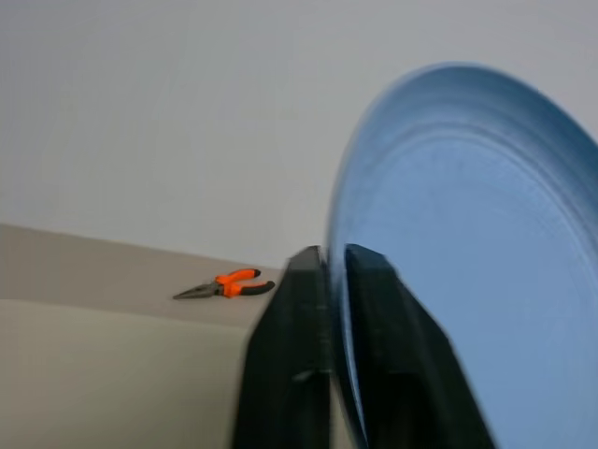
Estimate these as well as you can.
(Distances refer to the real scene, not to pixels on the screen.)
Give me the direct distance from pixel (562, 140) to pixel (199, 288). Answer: Taking depth into account, pixel (562, 140) and pixel (199, 288) are 448mm apart.
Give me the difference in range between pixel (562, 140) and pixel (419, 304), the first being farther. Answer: With pixel (419, 304) set to zero depth, pixel (562, 140) sits at 110mm.
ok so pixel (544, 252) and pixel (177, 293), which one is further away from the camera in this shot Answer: Between pixel (544, 252) and pixel (177, 293), the greater distance from the camera belongs to pixel (177, 293).
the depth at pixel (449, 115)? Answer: As far as I can tell, pixel (449, 115) is 156mm from the camera.
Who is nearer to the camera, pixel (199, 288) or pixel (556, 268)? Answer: The nearer to the camera, of pixel (199, 288) and pixel (556, 268), is pixel (556, 268).
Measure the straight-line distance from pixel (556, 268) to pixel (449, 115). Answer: The Euclidean distance from pixel (556, 268) to pixel (449, 115) measures 93mm.
